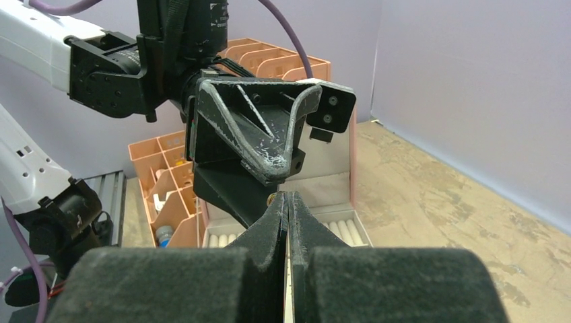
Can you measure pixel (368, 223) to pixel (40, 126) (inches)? Approximately 27.5 inches.
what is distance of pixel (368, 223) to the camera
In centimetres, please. Approximately 53.5 centimetres.
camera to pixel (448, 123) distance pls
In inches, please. Approximately 27.1 inches.
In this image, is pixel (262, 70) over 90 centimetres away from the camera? No.
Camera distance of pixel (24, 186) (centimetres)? Approximately 35.8 centimetres.
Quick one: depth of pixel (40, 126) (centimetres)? Approximately 60.6 centimetres.
